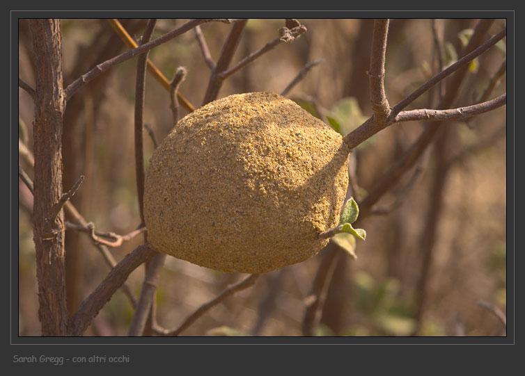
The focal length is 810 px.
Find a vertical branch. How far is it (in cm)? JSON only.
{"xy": [49, 177], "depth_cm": 19.9}
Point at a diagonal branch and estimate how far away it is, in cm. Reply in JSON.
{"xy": [131, 55], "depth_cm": 19.7}
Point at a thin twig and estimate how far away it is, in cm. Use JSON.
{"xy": [140, 115], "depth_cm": 21.8}
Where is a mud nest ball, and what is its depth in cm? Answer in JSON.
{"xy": [246, 185], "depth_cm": 18.3}
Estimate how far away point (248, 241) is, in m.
0.18
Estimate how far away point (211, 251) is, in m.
0.19
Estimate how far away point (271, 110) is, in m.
0.19
